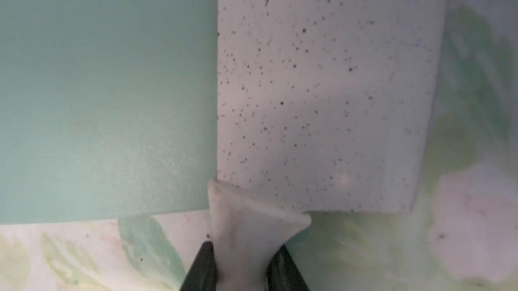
fingertip line-up move for the slim cream handle at pixel (240, 241) = right: 0.1 cm / up: 1.5 cm
